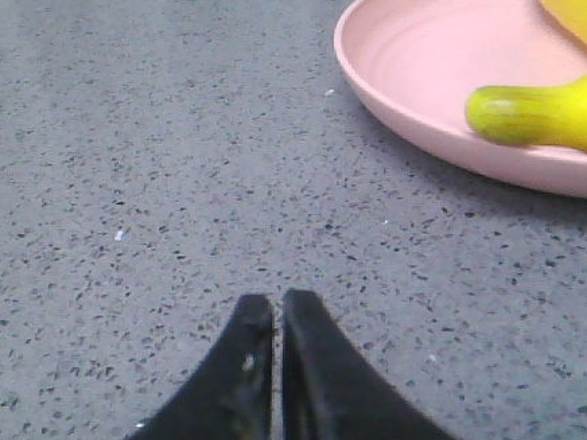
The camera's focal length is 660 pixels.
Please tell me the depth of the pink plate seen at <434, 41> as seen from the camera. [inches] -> 12.4 in
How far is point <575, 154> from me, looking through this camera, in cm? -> 19.3 cm
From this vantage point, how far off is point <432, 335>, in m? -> 0.178 m
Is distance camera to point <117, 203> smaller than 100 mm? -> nope
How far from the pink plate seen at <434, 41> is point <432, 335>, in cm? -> 18.2 cm
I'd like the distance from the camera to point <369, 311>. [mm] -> 186 mm
